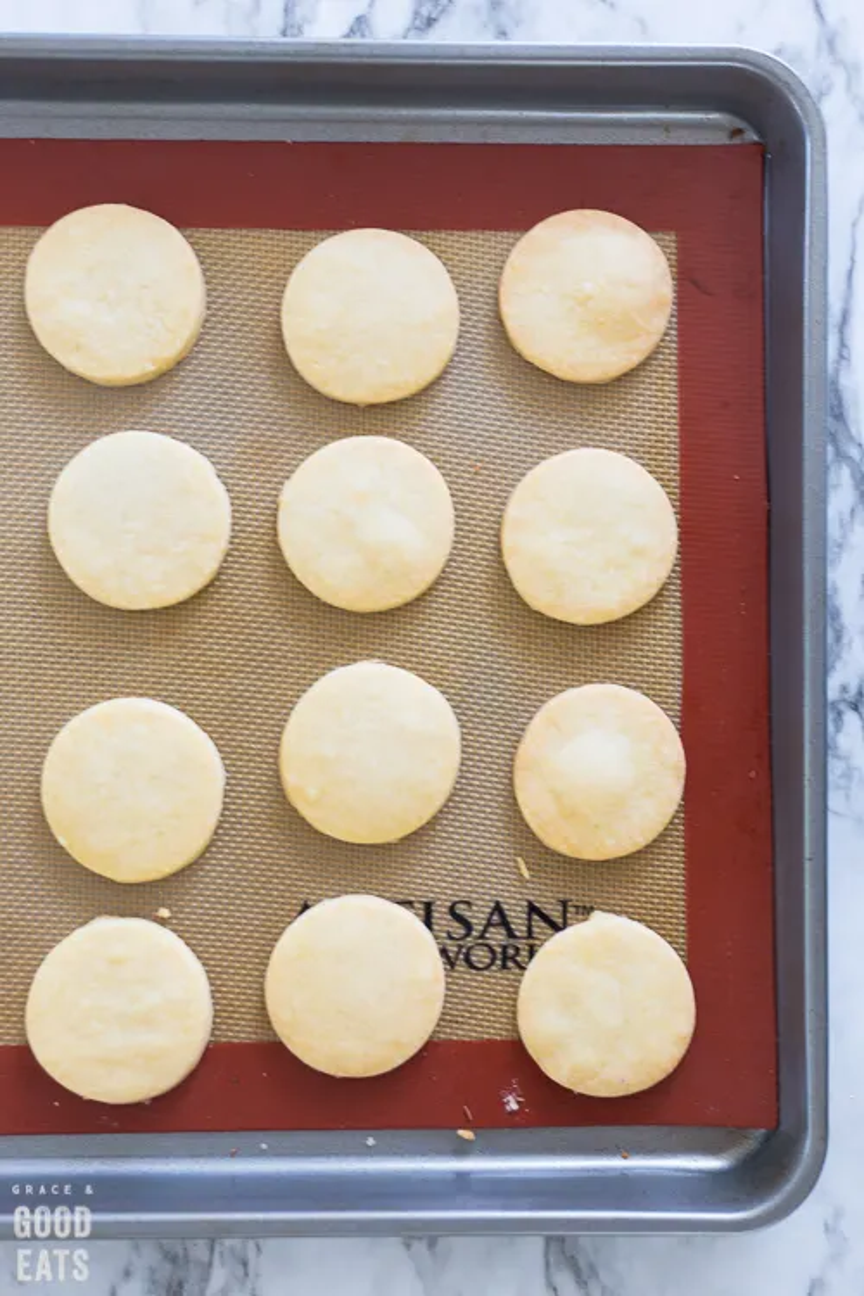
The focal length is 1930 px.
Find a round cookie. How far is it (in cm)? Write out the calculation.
Position in the image: (132, 788)
Opposite edges: (71, 719), (194, 857)
Size in pixels = √((194 - 71)² + (857 - 719)²) = 185 px
Real size ≈ 5.4 cm
Depth = focal length × real size / size in pixels = 1930 × 5.4 / 185 = 56.3 cm
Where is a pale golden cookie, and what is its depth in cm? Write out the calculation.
Position in the image: (607, 1008)
Opposite edges: (598, 913), (614, 1096)
Size in pixels = √((614 - 598)² + (1096 - 913)²) = 184 px
Real size ≈ 5.3 cm
Depth = focal length × real size / size in pixels = 1930 × 5.3 / 184 = 55.6 cm
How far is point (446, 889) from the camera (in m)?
0.56
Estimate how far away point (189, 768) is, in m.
0.56
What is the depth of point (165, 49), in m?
0.56
